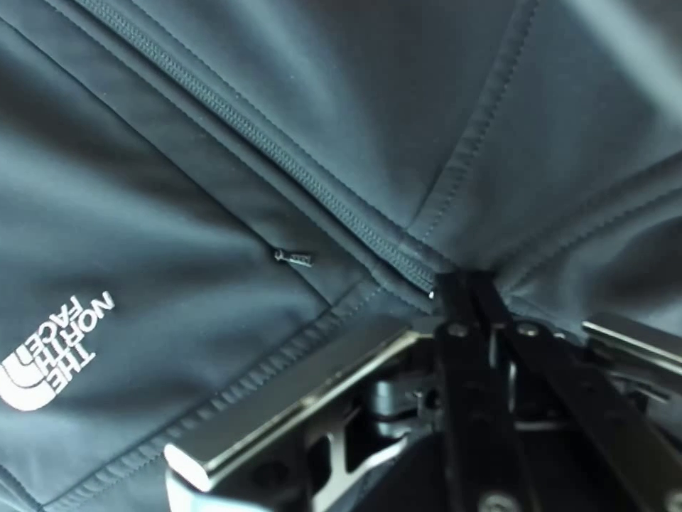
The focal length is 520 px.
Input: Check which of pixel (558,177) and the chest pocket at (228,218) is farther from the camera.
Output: the chest pocket at (228,218)
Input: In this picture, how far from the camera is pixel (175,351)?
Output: 20.7 cm
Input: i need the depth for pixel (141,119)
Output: 19.9 cm
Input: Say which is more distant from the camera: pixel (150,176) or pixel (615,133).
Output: pixel (150,176)
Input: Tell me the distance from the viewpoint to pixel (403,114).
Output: 16.8 cm
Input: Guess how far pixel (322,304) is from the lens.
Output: 19.3 cm
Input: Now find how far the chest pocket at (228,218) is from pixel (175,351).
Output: 5.6 cm
